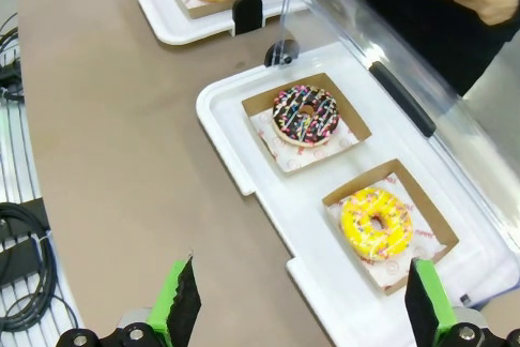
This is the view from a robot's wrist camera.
<question>Does the width of the chocolate donut near column 306, row 110 exceed 0.18 m? Answer yes or no.</question>
<answer>No</answer>
<question>Toward which side of the image, left or right, must the yellow donut near column 377, row 241 move to be horizontally centred?</question>
<answer>left</answer>
<question>In the image, is the chocolate donut near column 306, row 110 down or up with respect to the yellow donut near column 377, row 241?</question>
<answer>up</answer>
